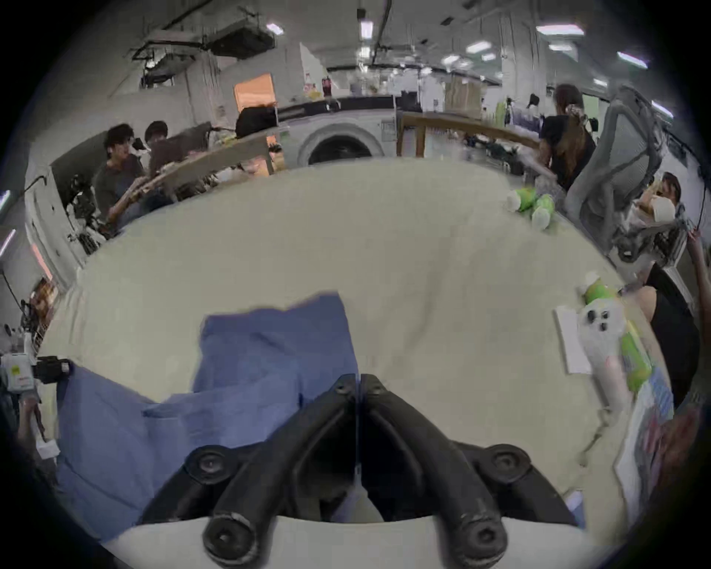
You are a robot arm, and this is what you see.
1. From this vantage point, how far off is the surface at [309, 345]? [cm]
I'd estimate 16.6 cm.
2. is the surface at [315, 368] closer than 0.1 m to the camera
no
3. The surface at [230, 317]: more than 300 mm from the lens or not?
no
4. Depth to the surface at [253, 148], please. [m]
It's roughly 0.818 m from the lens.
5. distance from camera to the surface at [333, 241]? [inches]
About 11.6 in from the camera.
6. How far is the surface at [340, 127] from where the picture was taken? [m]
Roughly 0.838 m.
